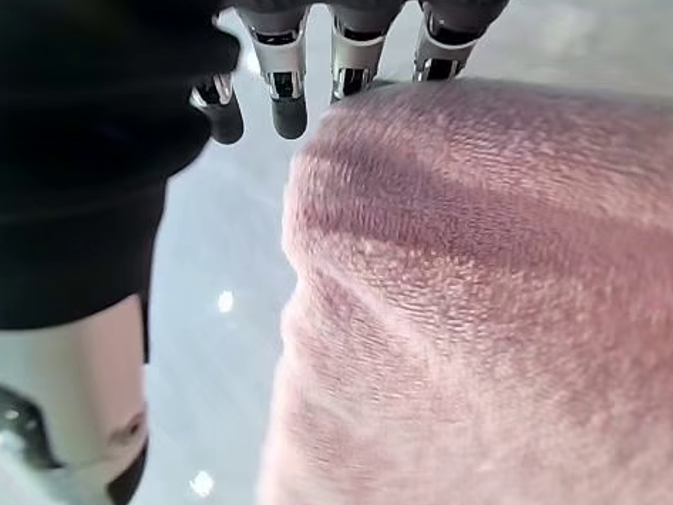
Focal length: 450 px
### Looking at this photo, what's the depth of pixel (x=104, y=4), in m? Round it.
It's roughly 0.05 m from the lens.

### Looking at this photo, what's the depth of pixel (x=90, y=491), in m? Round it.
It's roughly 0.08 m from the lens.

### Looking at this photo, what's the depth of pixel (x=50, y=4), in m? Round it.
It's roughly 0.04 m from the lens.

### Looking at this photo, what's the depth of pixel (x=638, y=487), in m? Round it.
It's roughly 0.15 m from the lens.

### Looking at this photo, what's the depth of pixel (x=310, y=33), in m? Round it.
It's roughly 0.25 m from the lens.

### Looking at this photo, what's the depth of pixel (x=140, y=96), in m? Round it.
It's roughly 0.05 m from the lens.

